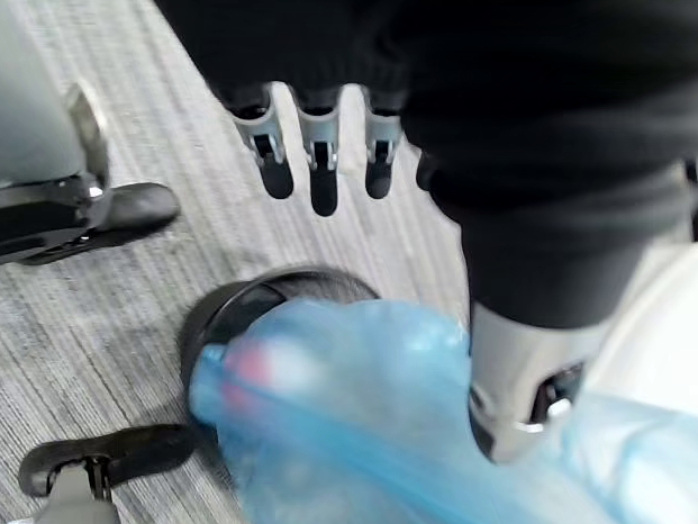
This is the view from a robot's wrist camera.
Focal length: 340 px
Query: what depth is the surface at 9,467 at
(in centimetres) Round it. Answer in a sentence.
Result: From where the picture was taken, the surface at 9,467 is about 39 centimetres away.
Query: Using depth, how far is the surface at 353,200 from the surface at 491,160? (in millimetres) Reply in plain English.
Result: Straight-line distance, the surface at 353,200 to the surface at 491,160: 562 millimetres.
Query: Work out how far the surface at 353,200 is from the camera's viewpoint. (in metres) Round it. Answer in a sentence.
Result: The camera sees the surface at 353,200 at a depth of 0.60 metres.
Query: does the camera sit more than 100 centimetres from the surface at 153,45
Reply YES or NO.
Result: NO
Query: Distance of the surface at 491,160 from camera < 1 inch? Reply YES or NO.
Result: NO
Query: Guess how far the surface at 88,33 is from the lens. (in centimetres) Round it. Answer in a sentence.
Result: The surface at 88,33 sits 44 centimetres from the camera.
